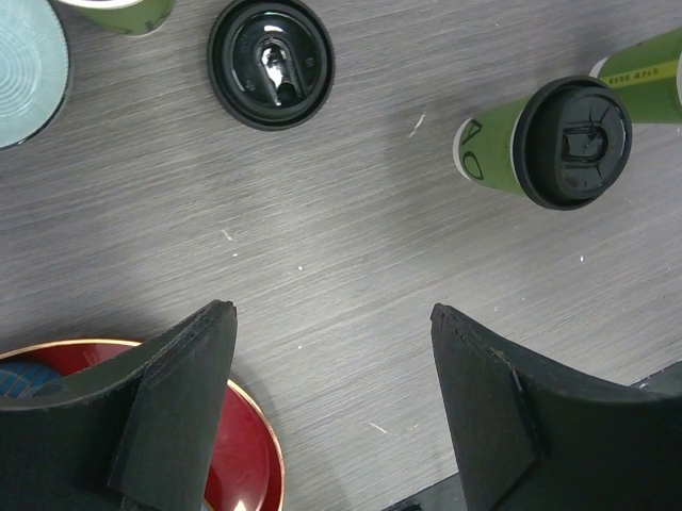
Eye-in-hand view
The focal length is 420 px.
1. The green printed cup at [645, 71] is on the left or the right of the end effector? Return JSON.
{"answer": "right"}
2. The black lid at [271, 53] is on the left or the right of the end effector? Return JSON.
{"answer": "left"}
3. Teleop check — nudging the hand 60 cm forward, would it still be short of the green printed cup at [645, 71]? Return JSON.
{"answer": false}
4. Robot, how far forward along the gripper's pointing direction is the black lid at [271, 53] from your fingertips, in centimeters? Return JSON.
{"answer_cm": 20.0}
